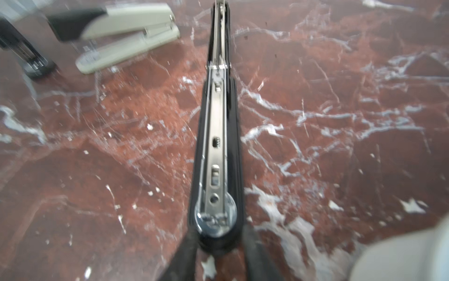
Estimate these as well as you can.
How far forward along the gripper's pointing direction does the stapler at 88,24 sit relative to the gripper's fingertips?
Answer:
6.7 inches
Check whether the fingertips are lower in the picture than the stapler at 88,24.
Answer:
Yep
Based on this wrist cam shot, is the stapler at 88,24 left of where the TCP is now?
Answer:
Yep
